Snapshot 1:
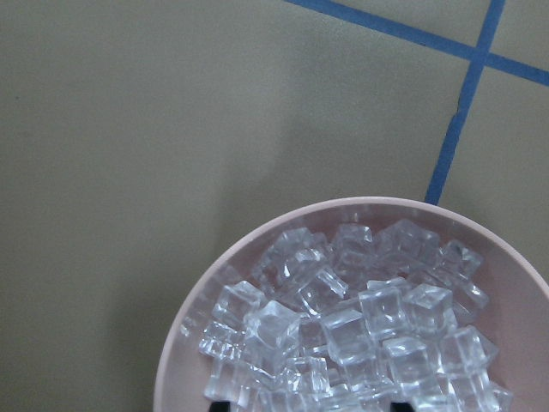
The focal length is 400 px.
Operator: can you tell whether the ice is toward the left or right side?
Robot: Right.
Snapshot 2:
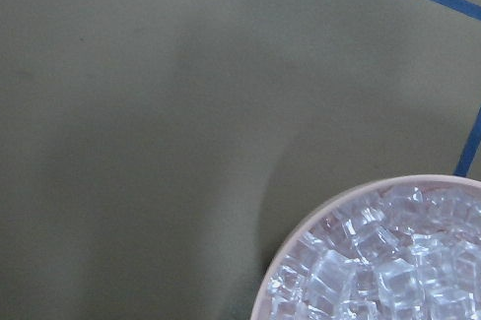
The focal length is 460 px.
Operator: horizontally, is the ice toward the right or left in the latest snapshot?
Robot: Right.
